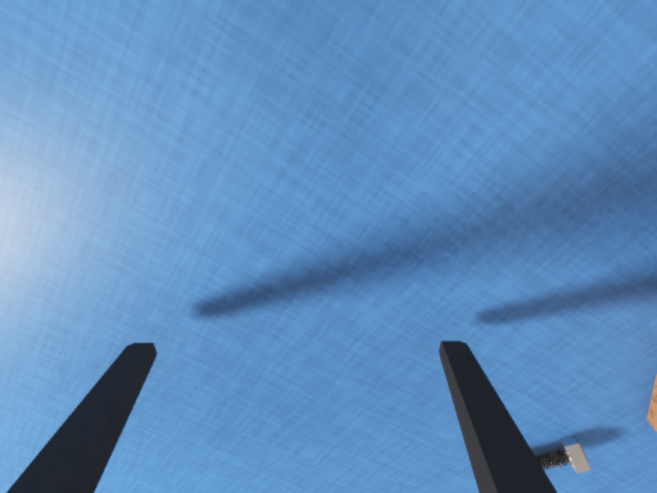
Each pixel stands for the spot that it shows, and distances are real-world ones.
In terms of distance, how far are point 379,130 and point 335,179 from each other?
0.049 ft

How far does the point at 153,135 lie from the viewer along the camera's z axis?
8.7 cm

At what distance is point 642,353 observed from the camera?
0.374ft

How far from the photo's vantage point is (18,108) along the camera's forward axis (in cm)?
8.5

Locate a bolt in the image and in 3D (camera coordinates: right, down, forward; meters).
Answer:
(566, 456), at (0.080, 0.071, 0.130)

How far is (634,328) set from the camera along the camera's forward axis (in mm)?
110

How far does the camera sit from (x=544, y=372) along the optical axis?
119mm

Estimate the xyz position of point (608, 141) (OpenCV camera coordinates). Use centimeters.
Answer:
(6.2, -2.3, 8.5)

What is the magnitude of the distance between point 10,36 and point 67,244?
4.9 cm

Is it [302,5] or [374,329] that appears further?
[374,329]

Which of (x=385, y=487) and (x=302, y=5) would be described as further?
(x=385, y=487)

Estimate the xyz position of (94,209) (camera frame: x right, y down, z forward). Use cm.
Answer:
(-5.9, -0.9, 9.7)

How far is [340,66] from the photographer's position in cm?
7.9

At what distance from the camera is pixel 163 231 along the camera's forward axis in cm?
9.9

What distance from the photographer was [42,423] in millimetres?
139

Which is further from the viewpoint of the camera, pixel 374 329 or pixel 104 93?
pixel 374 329

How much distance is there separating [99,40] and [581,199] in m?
0.112
